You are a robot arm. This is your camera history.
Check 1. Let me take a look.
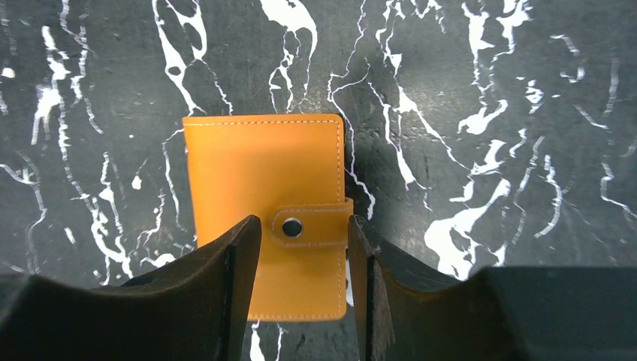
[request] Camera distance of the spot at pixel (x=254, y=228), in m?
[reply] 0.134
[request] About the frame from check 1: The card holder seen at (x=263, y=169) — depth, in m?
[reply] 0.151
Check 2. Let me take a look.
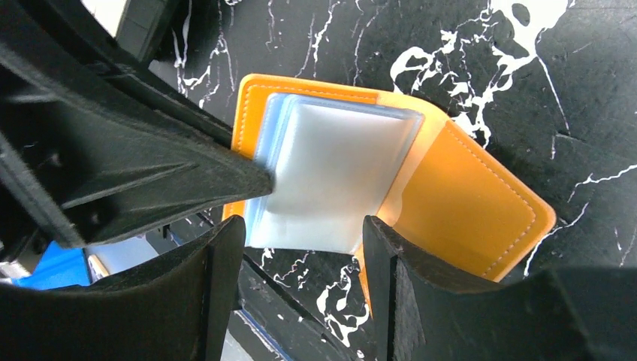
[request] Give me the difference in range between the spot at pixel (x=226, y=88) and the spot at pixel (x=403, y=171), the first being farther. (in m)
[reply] 0.097
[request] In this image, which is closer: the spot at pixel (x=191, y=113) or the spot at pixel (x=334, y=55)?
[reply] spot at pixel (x=191, y=113)
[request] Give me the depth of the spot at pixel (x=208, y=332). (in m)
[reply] 0.100
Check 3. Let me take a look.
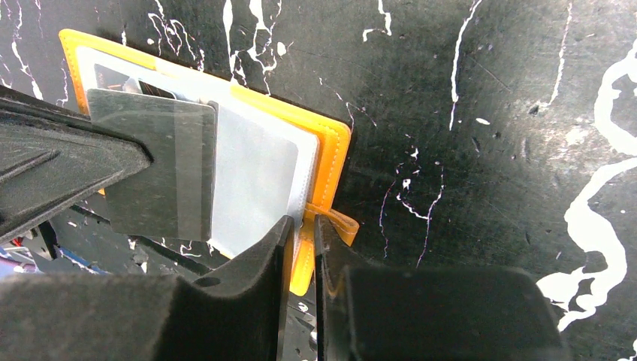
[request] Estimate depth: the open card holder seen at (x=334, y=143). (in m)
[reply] 0.133
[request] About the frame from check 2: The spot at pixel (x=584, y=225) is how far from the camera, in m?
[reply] 0.135
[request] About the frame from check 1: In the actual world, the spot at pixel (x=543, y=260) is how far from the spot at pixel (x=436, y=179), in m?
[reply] 0.068
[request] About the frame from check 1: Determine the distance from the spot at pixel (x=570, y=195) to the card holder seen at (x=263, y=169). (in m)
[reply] 0.146
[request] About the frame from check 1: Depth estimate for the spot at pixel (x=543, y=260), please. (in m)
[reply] 0.161
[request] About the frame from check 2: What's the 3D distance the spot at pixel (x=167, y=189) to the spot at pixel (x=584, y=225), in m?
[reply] 0.175
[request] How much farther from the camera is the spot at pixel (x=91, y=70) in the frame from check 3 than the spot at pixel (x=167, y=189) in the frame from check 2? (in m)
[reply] 0.032
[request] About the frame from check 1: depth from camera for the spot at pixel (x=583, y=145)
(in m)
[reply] 0.147
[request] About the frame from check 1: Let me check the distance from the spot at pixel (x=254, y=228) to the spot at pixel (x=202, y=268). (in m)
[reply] 0.050
